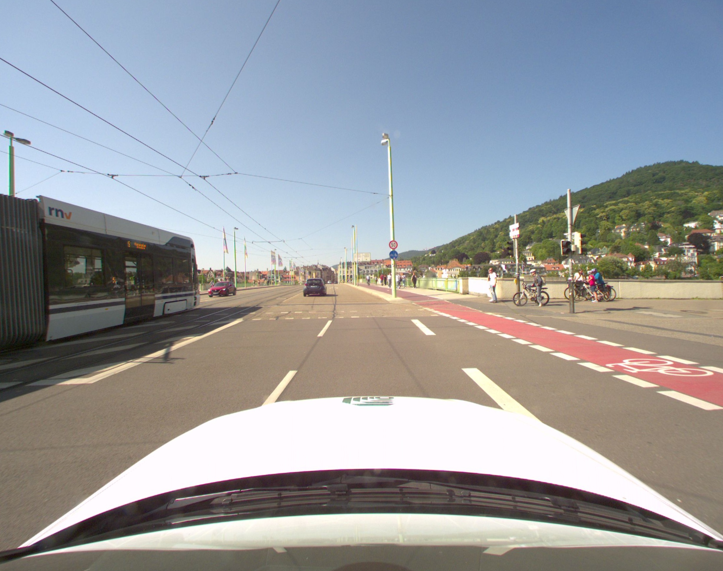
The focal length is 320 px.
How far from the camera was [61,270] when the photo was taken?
797 cm

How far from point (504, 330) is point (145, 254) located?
12397 mm

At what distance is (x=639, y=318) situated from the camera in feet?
35.3

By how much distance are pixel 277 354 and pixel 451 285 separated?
19082mm

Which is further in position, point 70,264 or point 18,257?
point 70,264

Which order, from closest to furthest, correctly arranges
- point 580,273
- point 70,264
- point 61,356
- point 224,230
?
point 61,356
point 70,264
point 580,273
point 224,230

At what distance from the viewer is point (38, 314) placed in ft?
24.5

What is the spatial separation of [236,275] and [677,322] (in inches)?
2177

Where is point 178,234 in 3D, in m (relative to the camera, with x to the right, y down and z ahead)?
(-8.21, -2.28, 14.24)

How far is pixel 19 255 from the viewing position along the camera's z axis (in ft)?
23.3

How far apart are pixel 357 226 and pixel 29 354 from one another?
151 feet

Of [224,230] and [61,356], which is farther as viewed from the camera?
[224,230]

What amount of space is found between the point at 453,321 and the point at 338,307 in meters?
6.49

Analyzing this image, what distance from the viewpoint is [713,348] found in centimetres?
640

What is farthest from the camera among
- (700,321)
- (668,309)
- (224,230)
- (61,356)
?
(224,230)

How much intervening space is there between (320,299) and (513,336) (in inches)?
556

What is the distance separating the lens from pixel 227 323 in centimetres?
1056

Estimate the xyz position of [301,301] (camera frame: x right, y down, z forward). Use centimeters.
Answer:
(-365, 93, 1921)

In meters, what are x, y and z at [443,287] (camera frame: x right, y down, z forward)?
(6.57, 0.10, 25.12)

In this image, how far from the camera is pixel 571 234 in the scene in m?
12.2

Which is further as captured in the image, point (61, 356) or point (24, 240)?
point (24, 240)

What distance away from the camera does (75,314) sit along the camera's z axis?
8305 mm

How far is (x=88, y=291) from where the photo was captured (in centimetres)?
874
